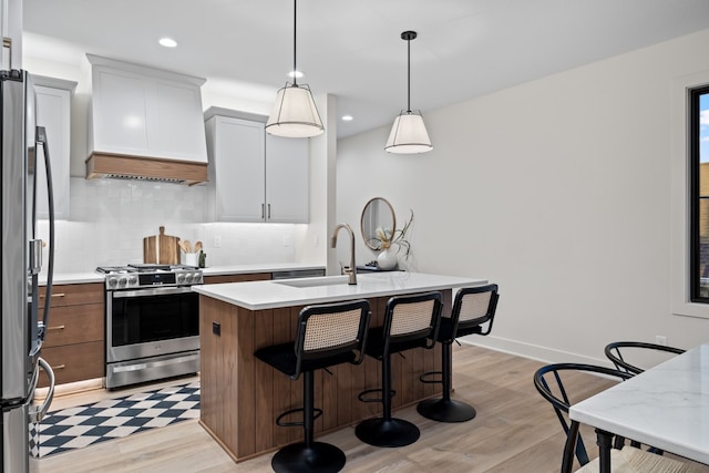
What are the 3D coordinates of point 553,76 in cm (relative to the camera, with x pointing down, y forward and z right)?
(-148, 411, 184)

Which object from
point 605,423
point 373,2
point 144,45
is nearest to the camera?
point 605,423

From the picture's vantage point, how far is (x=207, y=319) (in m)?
2.74

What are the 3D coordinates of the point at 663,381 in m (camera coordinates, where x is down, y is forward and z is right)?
(0.44, 1.34, 0.93)

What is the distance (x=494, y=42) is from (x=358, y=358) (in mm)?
2621

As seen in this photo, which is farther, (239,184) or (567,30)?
(239,184)

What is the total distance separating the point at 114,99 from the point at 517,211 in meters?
3.83

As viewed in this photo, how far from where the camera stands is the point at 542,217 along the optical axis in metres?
4.20

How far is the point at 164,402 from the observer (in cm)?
325

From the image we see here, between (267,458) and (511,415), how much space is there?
1602mm

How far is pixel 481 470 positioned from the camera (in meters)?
2.28

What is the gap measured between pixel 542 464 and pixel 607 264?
2062 millimetres

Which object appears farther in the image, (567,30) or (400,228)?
(400,228)

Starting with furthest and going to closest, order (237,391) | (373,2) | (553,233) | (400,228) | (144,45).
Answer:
(400,228) > (553,233) > (144,45) > (373,2) > (237,391)

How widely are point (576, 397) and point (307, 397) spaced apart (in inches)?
84.8

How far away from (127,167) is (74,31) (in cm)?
107

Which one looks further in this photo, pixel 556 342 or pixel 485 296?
pixel 556 342

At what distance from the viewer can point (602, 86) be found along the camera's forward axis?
12.3 ft

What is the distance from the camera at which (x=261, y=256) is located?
16.4ft

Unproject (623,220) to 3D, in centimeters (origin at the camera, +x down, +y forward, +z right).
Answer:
(-13, 363, 220)

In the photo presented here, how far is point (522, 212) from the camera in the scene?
14.3 feet

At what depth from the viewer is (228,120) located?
4.43 metres

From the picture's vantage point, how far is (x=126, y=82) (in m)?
3.87
